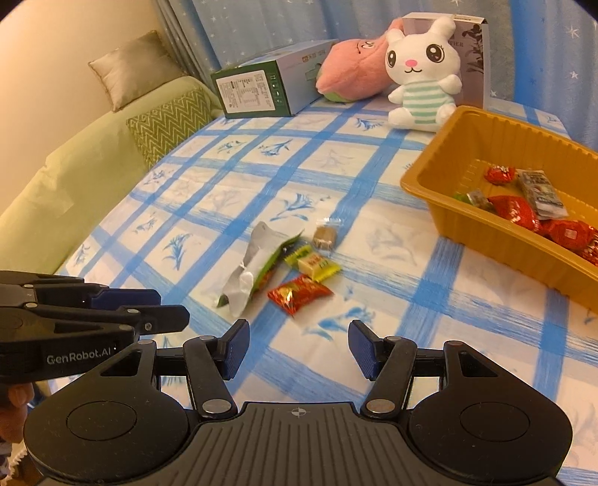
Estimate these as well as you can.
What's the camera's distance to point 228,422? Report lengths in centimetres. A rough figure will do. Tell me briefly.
Point 228,422 sits 5 centimetres from the camera.
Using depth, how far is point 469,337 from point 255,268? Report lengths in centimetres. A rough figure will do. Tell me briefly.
The distance of point 469,337 from point 255,268 is about 20 centimetres.
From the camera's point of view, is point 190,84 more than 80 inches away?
No
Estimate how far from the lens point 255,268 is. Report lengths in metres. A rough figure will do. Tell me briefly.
Looking through the camera, point 255,268 is about 0.26 metres away.
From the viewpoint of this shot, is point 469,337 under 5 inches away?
No
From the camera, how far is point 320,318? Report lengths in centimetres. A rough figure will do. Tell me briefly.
Relative to the camera, point 320,318 sits at a depth of 23 centimetres.
